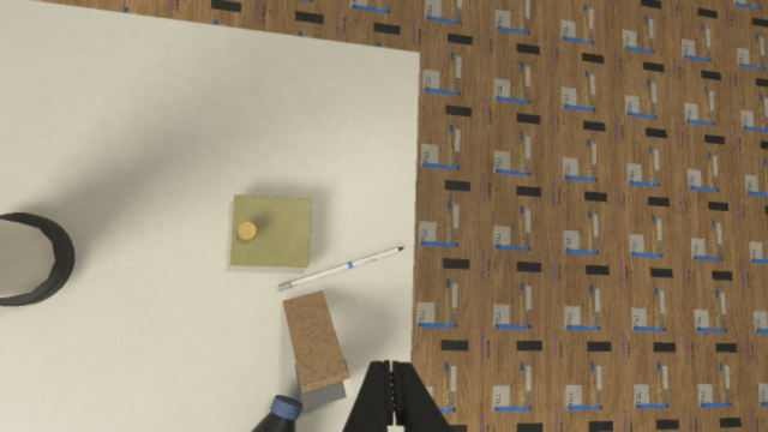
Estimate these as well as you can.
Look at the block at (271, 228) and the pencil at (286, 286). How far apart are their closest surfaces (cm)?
around 0.8 cm
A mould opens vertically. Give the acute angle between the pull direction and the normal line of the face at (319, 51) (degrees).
around 0 deg
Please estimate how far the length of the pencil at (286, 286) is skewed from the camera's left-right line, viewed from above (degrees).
around 18 deg
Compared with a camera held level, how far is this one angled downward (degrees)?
around 76 deg
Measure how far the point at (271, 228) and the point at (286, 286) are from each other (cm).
around 6.5 cm
